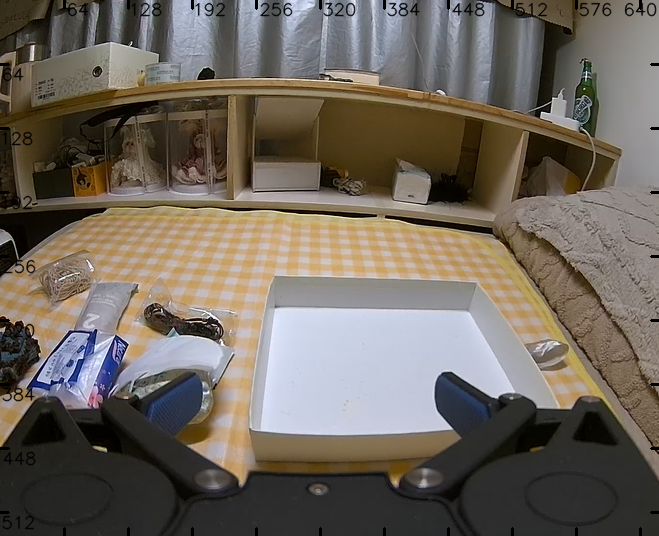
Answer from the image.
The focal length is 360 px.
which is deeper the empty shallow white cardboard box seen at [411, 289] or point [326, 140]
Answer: point [326, 140]
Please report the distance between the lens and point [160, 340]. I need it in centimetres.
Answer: 44.1 cm
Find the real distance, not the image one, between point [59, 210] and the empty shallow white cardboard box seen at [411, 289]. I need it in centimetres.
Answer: 96.1 cm
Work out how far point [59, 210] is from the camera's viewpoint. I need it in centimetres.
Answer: 81.6 cm
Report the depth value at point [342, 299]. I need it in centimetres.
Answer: 53.1 cm
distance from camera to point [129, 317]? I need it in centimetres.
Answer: 46.5 cm
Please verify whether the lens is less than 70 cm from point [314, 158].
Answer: no
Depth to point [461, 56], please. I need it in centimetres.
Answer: 94.1 cm
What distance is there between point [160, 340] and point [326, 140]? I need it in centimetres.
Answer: 75.1 cm
